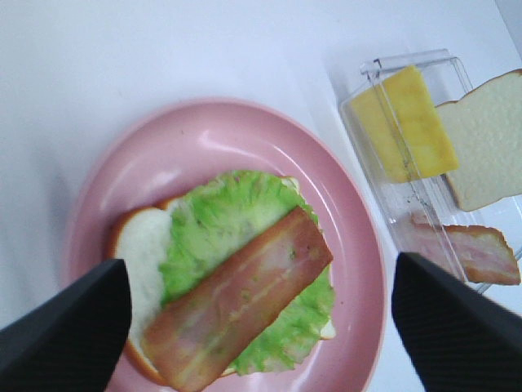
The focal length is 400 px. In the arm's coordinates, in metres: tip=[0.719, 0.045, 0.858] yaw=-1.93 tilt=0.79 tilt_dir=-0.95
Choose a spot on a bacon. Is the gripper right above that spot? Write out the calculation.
Bacon: at (200, 332)
Spot straight below the gripper: (152, 285)
Offset right in the picture ≈ 0.025 m
Offset up in the picture ≈ -0.023 m
Picture right, in the arm's axes = (cos(yaw), sin(yaw)) = (cos(-1.93), sin(-1.93)) = (-0.352, -0.936)
Picture up, in the arm's axes = (-sin(yaw), cos(yaw)) = (0.936, -0.352)
Move = offset right · picture right + offset up · picture up = 0.025 · (-0.352, -0.936) + (-0.023) · (0.936, -0.352) = (-0.030, -0.015) m
Goal = tip + move = (0.719, 0.045) + (-0.030, -0.015) = (0.689, 0.030) m
Length of the move = √((-0.030)² + (-0.015)²) = 0.034 m
Lined up (within 0.02 m)? 0.034 ≥ 0.02, so no
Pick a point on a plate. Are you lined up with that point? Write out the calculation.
Plate: at (194, 140)
Spot straight below the gripper: (152, 285)
Offset right in the picture ≈ 0.025 m
Offset up in the picture ≈ 0.090 m
Picture right, in the arm's axes = (cos(yaw), sin(yaw)) = (cos(-1.93), sin(-1.93)) = (-0.352, -0.936)
Picture up, in the arm's axes = (-sin(yaw), cos(yaw)) = (0.936, -0.352)
Move = offset right · picture right + offset up · picture up = 0.025 · (-0.352, -0.936) + 0.090 · (0.936, -0.352) = (0.075, -0.055) m
Goal = tip + move = (0.719, 0.045) + (0.075, -0.055) = (0.794, -0.010) m
Length of the move = √(0.075² + (-0.055)²) = 0.093 m
Lined up (within 0.02 m)? 0.093 ≥ 0.02, so no
